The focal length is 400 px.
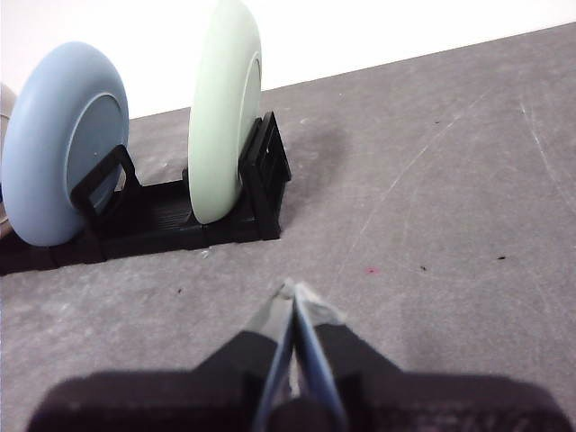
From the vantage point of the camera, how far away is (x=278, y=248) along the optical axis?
356 mm

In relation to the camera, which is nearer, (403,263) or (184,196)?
(403,263)

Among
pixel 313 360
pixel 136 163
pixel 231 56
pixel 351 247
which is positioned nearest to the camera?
pixel 313 360

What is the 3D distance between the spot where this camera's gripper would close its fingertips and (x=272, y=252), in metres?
0.221

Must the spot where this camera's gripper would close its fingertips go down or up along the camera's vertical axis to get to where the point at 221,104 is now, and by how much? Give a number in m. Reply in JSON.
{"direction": "up", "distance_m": 0.103}

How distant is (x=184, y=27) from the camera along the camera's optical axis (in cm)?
72.3

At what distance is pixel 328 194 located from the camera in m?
0.409

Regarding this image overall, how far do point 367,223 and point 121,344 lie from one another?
0.217 metres

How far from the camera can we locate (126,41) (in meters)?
0.743

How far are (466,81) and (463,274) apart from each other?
37.6 cm

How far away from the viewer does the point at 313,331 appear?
95 mm

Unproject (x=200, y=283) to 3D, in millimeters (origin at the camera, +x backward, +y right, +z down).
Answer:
(-341, -80, 58)

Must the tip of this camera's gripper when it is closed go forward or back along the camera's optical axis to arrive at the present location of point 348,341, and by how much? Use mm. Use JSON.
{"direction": "back", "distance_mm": 43}

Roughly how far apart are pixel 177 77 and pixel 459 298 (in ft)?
2.236

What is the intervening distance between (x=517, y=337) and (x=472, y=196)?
14.6 cm

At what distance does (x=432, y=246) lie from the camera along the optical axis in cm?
31.2

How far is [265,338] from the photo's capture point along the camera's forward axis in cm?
9.2

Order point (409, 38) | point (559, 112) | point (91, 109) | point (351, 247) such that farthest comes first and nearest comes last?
1. point (409, 38)
2. point (559, 112)
3. point (91, 109)
4. point (351, 247)

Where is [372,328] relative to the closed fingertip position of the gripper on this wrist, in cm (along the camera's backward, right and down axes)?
(-13.0, 5.0, 4.7)

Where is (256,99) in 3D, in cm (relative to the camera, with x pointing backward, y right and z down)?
(-37.7, -3.6, -10.8)

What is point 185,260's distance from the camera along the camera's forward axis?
0.374 m

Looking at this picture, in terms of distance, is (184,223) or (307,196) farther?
(307,196)

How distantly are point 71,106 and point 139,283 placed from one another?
159 mm

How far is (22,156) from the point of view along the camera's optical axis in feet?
1.006

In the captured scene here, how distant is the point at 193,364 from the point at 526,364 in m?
0.200

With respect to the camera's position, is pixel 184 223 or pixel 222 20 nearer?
pixel 222 20

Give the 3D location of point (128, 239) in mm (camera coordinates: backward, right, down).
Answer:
(-392, -161, 24)
